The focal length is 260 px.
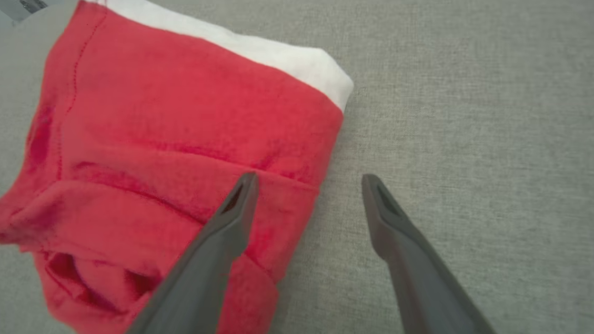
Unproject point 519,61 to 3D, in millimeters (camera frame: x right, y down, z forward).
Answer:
(131, -62, 145)

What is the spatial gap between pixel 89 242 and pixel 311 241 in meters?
0.099

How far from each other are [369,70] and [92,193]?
0.164 meters

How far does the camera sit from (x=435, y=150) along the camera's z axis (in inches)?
5.34

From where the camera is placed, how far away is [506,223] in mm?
117

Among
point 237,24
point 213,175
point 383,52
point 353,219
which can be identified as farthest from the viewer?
point 237,24

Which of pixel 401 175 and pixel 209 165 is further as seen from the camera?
pixel 401 175

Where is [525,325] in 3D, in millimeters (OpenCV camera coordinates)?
(94, 66, 103)

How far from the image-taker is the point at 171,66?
0.117 meters

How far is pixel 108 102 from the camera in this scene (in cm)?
11.9

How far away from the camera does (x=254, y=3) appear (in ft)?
0.740

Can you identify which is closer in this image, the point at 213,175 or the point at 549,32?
the point at 213,175

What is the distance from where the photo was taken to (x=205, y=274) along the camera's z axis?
6.7cm

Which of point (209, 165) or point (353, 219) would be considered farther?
point (353, 219)

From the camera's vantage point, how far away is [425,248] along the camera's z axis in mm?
72

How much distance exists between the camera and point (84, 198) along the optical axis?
0.371 ft

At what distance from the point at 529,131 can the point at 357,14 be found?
0.136 m

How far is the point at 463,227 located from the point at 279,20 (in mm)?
194

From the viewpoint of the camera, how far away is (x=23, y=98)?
0.259 metres

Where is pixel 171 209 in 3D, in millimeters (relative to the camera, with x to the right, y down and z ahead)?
(-53, 18, 110)

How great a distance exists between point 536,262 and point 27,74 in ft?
1.534

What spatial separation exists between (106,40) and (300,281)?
0.156 meters

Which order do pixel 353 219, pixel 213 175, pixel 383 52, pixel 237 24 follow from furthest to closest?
pixel 237 24 > pixel 383 52 > pixel 353 219 > pixel 213 175
